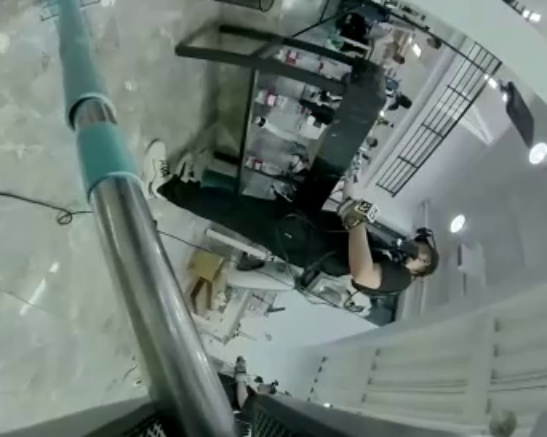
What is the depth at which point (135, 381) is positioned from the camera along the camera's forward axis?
1953 mm

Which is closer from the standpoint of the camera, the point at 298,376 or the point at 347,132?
the point at 347,132

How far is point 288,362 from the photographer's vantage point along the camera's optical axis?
4526 millimetres

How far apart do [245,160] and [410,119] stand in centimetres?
671.0

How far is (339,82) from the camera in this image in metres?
0.928

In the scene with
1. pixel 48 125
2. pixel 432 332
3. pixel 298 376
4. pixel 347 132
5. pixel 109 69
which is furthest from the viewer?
pixel 298 376

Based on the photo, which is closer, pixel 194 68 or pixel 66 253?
pixel 66 253

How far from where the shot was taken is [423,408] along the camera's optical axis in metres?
1.967

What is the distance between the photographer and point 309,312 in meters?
5.105

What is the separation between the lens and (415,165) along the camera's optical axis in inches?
295.94

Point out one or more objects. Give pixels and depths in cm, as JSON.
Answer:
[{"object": "pole", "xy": [165, 336], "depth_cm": 7.2}]

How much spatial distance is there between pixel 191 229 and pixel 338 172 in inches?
56.81

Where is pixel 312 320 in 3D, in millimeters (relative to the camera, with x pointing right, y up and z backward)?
(932, -2195, -5052)

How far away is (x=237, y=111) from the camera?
1.698 metres

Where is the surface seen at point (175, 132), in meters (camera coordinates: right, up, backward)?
(-0.503, 0.486, -1.242)

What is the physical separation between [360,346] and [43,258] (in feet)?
14.880

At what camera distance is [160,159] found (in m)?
1.092

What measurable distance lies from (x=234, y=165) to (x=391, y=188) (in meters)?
7.675
